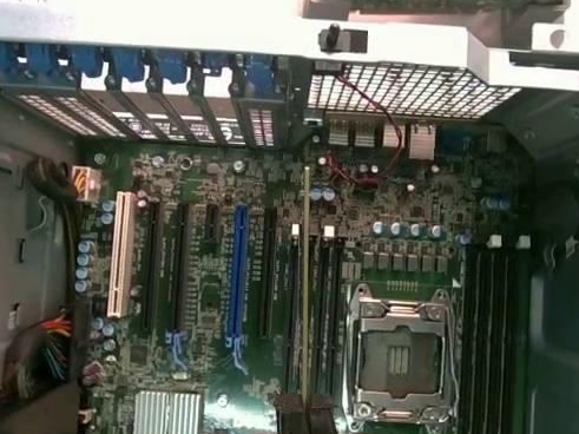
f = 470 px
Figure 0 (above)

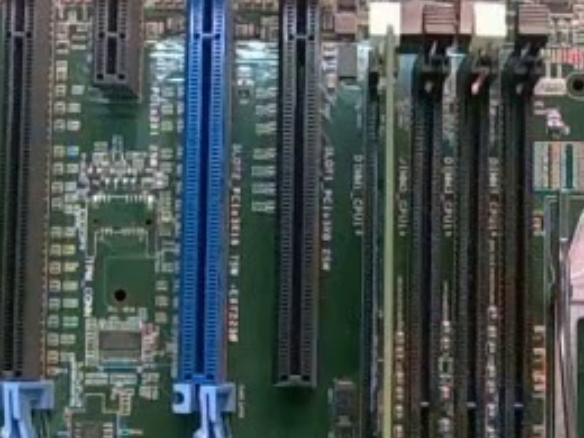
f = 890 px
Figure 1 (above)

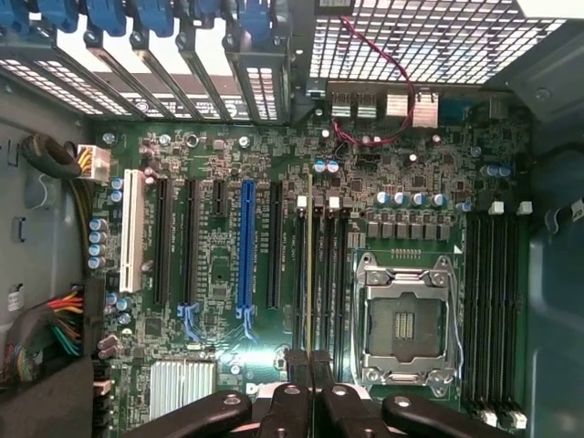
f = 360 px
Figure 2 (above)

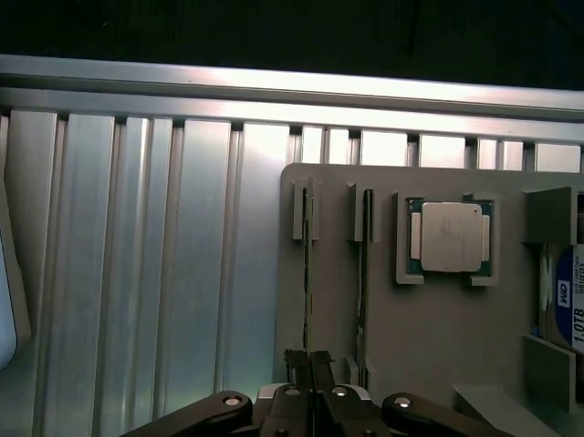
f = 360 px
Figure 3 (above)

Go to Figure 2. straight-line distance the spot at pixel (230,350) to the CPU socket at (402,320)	0.127 meters
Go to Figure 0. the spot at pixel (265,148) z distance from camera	0.332 meters
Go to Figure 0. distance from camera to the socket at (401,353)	0.323 meters
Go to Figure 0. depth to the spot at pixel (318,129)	0.333 meters
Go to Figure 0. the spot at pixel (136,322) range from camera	0.325 meters
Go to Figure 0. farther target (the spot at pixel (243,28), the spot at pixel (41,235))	the spot at pixel (41,235)
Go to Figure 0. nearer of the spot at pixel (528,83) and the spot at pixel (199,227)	the spot at pixel (528,83)
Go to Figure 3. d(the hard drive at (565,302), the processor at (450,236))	0.072 meters
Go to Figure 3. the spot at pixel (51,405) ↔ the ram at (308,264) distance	0.195 meters
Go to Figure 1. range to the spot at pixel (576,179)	0.200 meters
